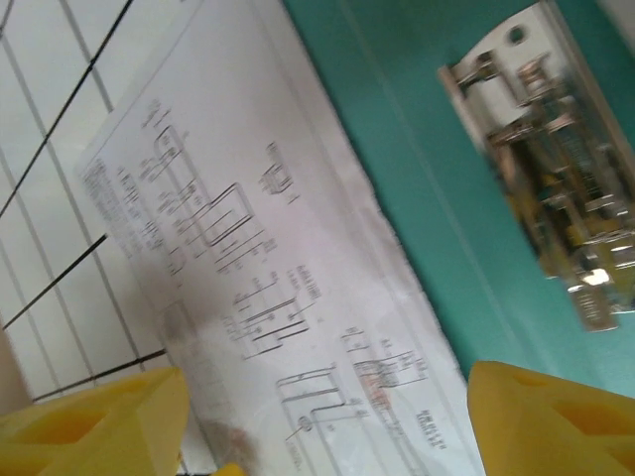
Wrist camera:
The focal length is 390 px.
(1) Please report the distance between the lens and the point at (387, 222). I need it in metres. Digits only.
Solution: 0.163
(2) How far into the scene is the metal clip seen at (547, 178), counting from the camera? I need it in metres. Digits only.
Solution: 0.126
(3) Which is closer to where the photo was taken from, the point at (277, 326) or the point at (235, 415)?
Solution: point at (277, 326)
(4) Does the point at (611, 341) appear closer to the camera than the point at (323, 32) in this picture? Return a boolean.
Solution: True
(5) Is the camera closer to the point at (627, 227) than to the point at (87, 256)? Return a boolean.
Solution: True
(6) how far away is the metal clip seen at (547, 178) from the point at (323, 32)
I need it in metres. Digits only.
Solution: 0.104
